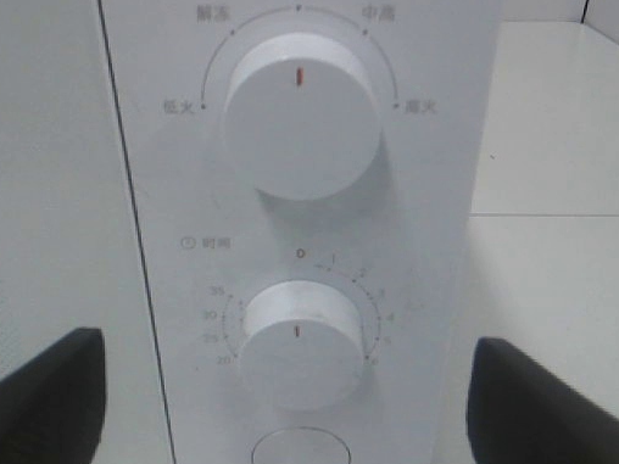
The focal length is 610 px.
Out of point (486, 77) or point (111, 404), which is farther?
point (111, 404)

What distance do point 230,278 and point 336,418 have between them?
68 mm

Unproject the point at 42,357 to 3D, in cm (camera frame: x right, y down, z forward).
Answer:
(-4.4, 2.0, 9.9)

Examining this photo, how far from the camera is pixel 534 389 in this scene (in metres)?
0.104

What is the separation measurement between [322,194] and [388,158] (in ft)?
0.077

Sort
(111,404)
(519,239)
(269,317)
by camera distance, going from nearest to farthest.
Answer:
(269,317), (111,404), (519,239)

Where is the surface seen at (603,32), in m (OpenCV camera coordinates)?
(0.437, -0.298, 0.919)

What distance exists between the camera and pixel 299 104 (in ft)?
0.447

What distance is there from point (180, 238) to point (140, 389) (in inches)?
2.48

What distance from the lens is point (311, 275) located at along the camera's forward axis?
0.180m

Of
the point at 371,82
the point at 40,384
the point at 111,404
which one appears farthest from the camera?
the point at 111,404

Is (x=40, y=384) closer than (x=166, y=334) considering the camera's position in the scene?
Yes

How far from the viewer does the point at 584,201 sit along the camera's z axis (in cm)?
48.4

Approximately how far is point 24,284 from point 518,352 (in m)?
0.141

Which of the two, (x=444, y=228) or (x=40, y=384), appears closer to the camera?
(x=40, y=384)

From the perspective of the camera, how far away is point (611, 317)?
14.40 inches

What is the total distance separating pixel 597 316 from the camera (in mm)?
367

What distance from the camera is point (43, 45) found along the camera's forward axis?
145 mm

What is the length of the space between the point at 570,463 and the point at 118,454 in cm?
17.5

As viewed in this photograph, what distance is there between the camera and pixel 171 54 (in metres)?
0.146

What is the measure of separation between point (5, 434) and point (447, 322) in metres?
0.136

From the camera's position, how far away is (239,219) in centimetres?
16.9

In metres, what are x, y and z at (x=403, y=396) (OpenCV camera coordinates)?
(0.032, 0.055, 0.208)
